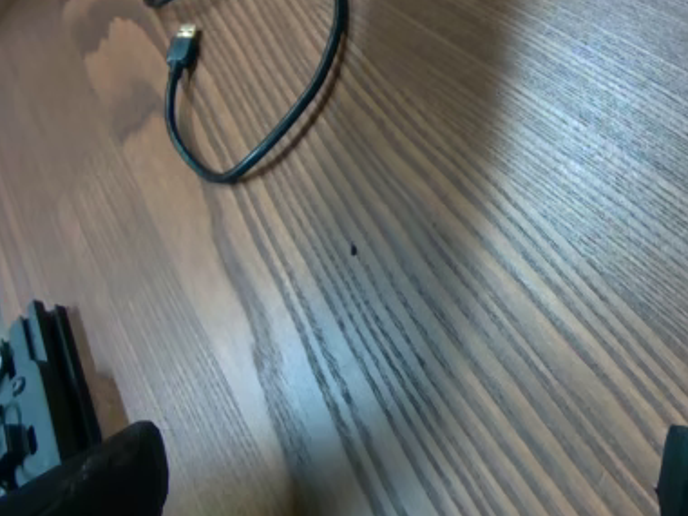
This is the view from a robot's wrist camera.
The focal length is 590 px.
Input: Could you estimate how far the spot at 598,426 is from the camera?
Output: 17.3 cm
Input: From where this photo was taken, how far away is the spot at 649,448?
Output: 16.3 cm
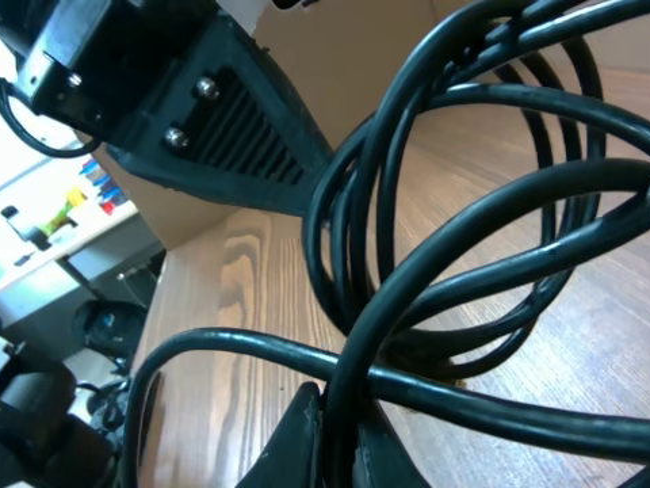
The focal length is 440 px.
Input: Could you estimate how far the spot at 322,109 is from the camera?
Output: 84.7 cm
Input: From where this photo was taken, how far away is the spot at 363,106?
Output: 85.7 cm
